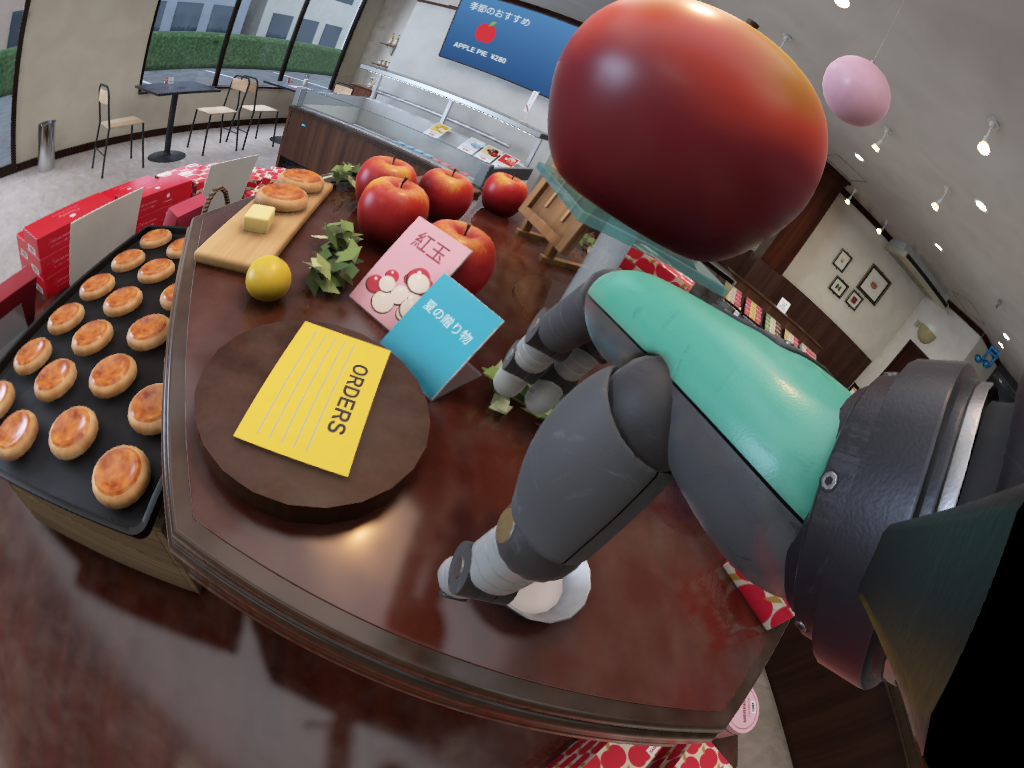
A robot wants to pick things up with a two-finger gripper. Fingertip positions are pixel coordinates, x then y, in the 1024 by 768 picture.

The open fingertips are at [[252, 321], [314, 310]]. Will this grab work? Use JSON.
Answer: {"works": false, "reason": "misses"}

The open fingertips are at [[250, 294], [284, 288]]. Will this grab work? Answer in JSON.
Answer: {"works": false, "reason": "too_narrow"}

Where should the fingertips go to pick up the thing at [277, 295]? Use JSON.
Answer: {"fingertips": [[237, 297], [295, 285]]}

